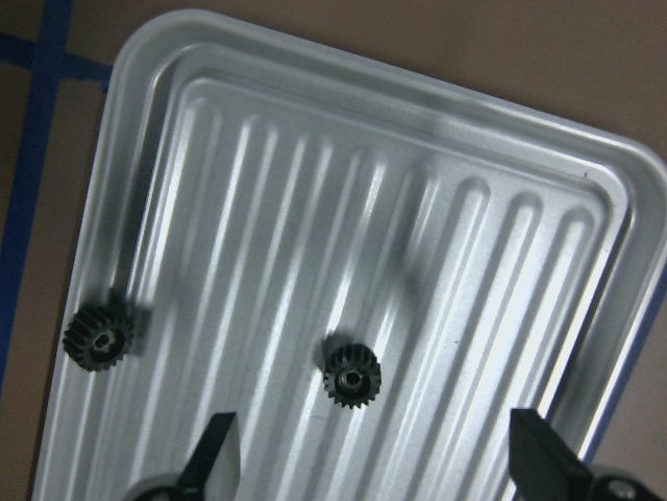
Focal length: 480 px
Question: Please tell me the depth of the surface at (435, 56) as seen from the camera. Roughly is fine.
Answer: That's 7 in.

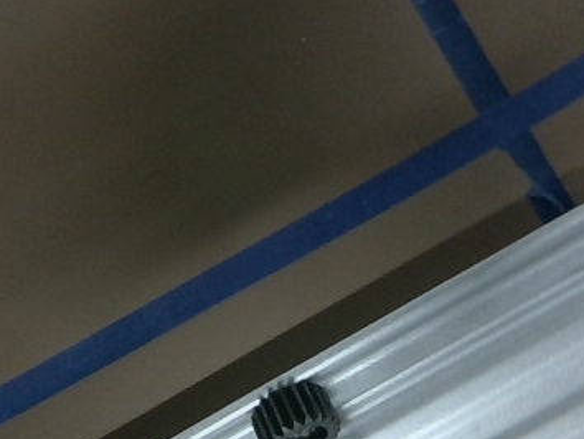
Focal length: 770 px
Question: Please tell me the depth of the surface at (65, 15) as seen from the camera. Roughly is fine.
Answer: That's 9 in.

